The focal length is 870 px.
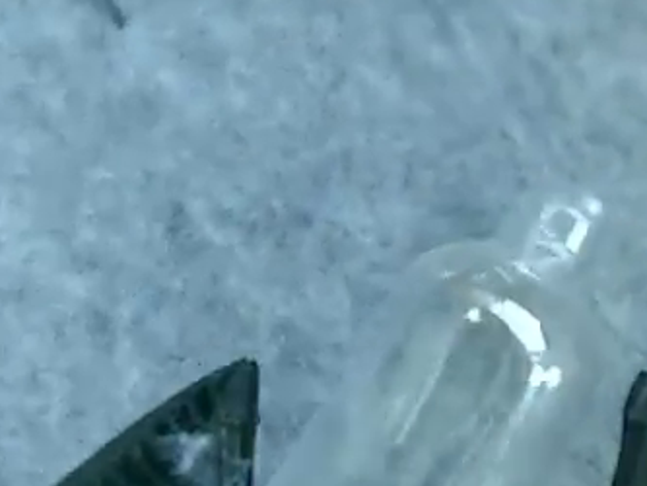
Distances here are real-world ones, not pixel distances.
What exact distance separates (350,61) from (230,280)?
5.2cm

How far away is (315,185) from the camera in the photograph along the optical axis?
179mm

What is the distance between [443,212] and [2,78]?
0.095 metres

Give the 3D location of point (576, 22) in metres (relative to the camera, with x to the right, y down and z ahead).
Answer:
(0.053, -0.046, 0.182)

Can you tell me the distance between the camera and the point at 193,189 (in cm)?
17.9

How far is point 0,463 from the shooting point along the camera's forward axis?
0.574ft

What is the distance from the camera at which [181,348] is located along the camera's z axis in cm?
17.6

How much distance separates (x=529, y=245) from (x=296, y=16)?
6.8 centimetres

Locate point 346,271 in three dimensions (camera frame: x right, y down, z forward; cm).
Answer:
(0.5, 0.6, 17.7)

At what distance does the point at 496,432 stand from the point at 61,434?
86 mm

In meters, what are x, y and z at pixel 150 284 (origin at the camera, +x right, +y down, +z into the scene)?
(-0.035, 0.008, 0.178)

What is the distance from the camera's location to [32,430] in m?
0.175

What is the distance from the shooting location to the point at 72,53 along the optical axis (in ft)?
0.599

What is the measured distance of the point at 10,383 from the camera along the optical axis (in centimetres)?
17.6

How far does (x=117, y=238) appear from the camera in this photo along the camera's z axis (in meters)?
0.179

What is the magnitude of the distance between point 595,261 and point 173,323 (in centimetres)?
8.6

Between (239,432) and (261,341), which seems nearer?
(239,432)

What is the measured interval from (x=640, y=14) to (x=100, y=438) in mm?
140

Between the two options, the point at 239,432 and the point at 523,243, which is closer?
the point at 239,432

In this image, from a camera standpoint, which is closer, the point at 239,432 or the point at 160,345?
the point at 239,432

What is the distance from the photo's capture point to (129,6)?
0.183 meters
